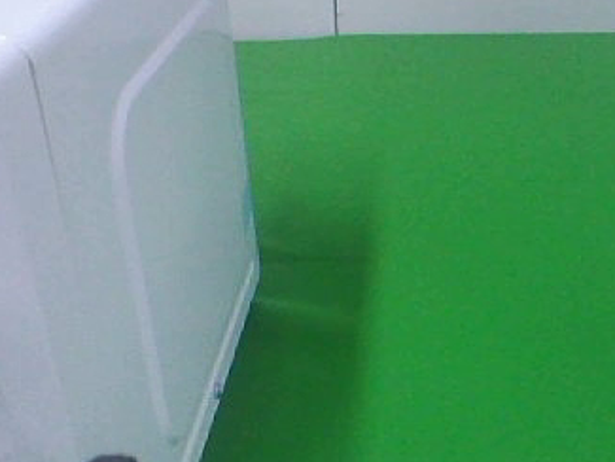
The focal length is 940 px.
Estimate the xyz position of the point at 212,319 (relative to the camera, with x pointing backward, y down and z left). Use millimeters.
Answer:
(-487, 45, 48)

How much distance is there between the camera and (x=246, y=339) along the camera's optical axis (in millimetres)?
571

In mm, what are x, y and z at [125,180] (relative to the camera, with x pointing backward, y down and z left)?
(-354, -18, 65)

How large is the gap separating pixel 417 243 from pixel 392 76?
332mm

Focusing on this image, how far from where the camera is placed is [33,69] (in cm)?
28.3

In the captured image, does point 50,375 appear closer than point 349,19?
Yes

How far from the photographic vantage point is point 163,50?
0.398 metres

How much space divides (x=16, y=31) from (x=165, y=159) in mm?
122

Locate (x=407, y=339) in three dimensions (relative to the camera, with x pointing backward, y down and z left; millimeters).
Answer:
(-560, 65, -60)

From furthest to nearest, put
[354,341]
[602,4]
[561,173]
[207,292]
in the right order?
[602,4] > [561,173] > [354,341] > [207,292]

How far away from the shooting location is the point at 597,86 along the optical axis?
2.941ft

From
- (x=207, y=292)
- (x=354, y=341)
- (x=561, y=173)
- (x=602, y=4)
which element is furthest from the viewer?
(x=602, y=4)

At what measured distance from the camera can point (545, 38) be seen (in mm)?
1022

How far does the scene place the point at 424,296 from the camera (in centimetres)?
60.0

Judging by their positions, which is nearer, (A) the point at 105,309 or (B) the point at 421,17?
(A) the point at 105,309

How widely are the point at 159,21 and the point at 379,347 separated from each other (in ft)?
0.798

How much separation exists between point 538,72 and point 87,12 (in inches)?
27.03

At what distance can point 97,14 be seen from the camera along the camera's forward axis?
12.98 inches

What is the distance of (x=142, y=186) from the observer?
37.3 cm

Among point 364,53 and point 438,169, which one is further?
point 364,53

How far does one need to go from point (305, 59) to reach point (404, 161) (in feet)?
0.898

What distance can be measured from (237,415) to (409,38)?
0.634m

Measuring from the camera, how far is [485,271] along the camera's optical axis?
2.030 ft
